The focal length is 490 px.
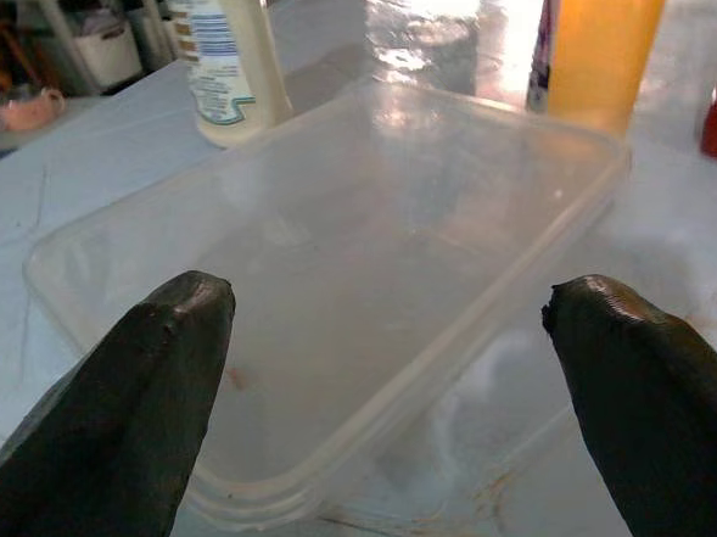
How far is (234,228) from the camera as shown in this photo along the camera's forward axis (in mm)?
212

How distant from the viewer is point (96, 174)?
27.0cm

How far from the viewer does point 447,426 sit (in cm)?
13.6

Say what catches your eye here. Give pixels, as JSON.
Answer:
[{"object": "container", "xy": [365, 290]}]

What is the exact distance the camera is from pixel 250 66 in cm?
25.0

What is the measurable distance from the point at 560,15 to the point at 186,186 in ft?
0.65

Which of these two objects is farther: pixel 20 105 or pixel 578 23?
pixel 20 105

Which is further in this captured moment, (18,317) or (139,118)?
(139,118)

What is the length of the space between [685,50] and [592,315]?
14.36 inches

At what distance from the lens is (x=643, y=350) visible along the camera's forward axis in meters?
0.07

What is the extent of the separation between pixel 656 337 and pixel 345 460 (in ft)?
0.27

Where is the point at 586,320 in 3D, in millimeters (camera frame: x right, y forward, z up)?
(40, 87, -9)

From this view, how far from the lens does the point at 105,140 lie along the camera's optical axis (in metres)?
0.31

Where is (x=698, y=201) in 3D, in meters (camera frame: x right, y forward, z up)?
(0.144, 0.207, 0.028)

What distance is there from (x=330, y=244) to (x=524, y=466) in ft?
0.36

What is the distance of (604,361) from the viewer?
81 mm

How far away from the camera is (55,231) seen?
221mm

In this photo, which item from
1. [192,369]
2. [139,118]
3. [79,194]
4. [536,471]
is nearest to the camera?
[192,369]
